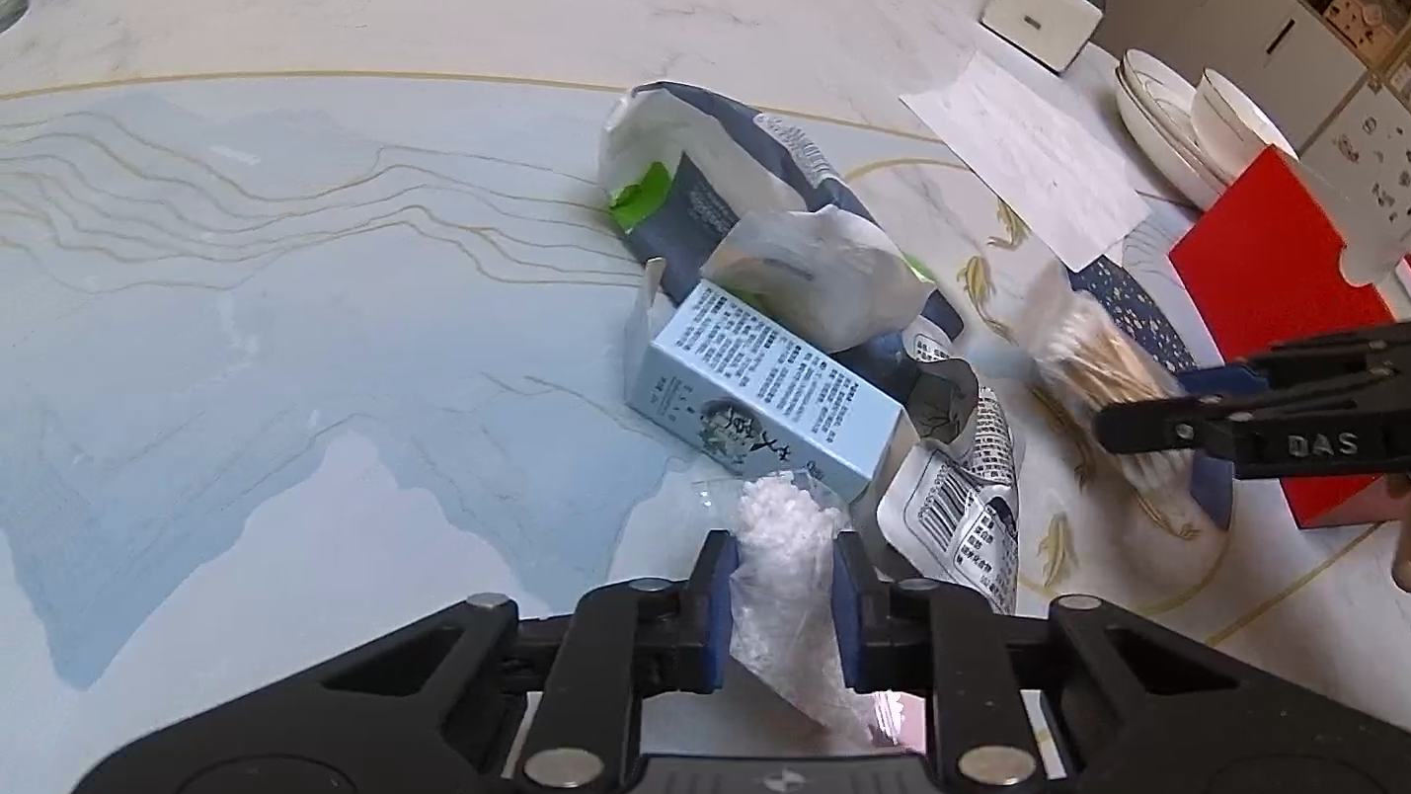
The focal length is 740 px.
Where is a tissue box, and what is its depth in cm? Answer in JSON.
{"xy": [721, 376], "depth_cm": 19.6}
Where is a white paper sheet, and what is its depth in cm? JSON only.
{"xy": [1045, 167], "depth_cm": 42.6}
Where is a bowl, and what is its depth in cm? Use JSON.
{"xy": [1176, 167], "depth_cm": 49.0}
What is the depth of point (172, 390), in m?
0.155
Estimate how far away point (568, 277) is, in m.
0.235
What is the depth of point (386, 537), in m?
0.164
